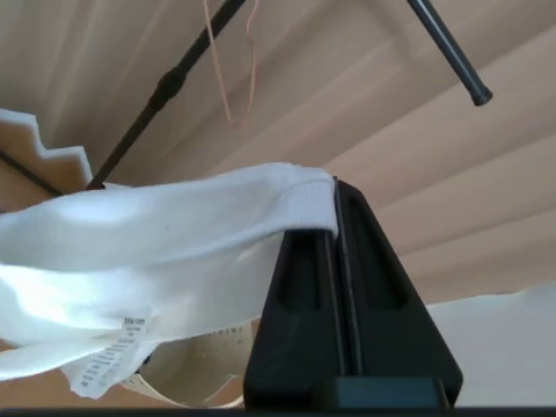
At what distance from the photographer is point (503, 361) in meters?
0.985

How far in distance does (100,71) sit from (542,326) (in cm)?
137.2

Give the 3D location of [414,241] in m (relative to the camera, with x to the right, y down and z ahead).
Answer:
(0.380, 0.092, 1.020)

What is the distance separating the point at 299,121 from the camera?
0.882 meters

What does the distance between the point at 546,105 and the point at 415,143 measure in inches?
9.68

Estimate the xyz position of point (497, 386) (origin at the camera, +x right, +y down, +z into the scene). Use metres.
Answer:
(0.588, 0.477, 0.957)

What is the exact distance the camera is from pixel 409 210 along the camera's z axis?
3.095 feet

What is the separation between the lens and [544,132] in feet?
2.137

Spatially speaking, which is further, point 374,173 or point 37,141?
point 37,141

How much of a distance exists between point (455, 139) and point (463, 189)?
0.468 feet

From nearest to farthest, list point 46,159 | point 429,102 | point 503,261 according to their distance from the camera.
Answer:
1. point 429,102
2. point 503,261
3. point 46,159

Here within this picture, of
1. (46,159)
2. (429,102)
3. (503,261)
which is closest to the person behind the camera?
(429,102)

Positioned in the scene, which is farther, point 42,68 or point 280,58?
point 42,68

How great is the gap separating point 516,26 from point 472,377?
0.912 meters

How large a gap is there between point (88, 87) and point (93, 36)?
18.7cm

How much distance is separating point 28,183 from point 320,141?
93.4 cm

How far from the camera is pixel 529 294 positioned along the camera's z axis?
1.053 m

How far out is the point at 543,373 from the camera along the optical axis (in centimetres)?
89.8

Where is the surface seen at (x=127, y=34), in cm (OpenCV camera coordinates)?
(-34.9, -40.7, 88.7)

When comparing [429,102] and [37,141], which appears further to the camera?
[37,141]

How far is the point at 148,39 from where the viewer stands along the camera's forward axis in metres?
0.879

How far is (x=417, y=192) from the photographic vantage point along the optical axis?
2.918 feet

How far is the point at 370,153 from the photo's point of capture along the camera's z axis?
86.5 centimetres
